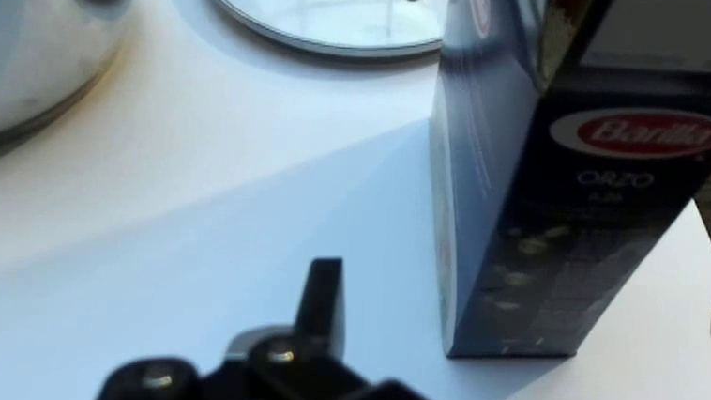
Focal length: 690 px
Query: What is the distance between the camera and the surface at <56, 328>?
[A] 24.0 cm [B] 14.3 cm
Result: A
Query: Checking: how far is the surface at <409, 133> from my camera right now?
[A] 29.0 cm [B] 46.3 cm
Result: A
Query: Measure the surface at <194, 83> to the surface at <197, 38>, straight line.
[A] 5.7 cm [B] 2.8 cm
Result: B
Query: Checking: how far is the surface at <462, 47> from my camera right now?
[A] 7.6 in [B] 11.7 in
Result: A
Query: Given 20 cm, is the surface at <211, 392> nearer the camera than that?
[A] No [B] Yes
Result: B
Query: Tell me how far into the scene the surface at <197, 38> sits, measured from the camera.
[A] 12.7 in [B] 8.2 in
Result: A
